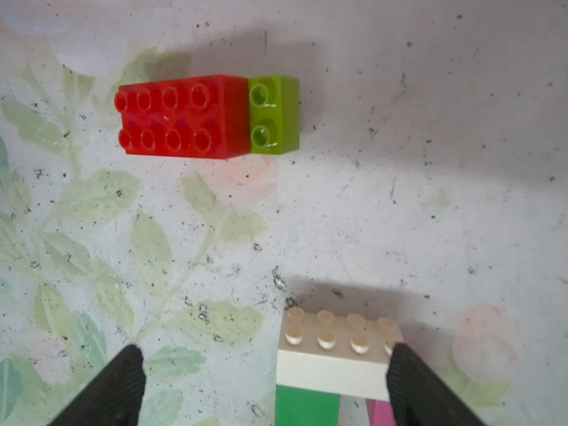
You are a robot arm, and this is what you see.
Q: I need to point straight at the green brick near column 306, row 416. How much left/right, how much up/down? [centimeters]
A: Right: 2.0 centimeters and down: 8.3 centimeters.
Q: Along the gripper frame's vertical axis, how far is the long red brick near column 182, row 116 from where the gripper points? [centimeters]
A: Up: 4.8 centimeters.
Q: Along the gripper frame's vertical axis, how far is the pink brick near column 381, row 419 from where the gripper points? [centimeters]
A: Down: 7.7 centimeters.
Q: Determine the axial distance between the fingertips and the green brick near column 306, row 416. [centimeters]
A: 3.0 centimeters.
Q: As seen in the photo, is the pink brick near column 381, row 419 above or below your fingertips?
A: Below.
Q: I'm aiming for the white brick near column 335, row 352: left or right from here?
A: Right.
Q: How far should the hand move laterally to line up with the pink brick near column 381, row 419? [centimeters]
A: Right: 5.5 centimeters.
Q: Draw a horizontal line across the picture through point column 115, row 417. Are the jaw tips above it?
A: Yes.
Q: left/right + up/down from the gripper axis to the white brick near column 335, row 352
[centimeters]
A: Right: 3.3 centimeters and down: 5.0 centimeters.
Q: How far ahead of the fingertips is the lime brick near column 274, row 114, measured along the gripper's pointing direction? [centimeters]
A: 7.0 centimeters.
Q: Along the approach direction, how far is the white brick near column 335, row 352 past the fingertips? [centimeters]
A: 3.9 centimeters.
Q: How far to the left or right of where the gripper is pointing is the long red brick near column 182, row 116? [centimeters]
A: Left: 3.7 centimeters.
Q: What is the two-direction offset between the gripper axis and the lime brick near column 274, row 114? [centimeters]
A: Right: 0.3 centimeters and up: 4.9 centimeters.
